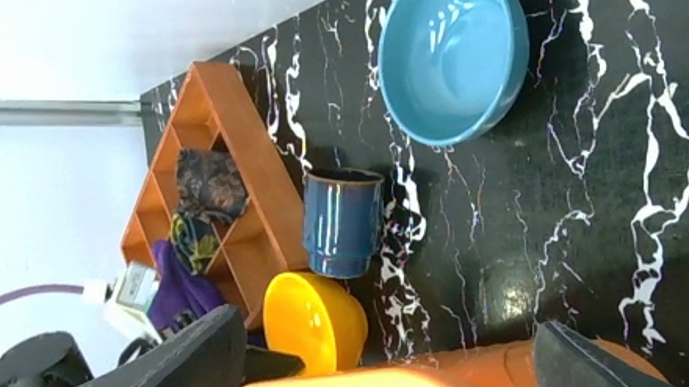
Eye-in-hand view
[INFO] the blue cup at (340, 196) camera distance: 47.1 cm
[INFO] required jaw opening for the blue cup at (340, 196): 6.0 cm
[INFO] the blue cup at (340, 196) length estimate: 9.2 cm
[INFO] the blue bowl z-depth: 42.6 cm
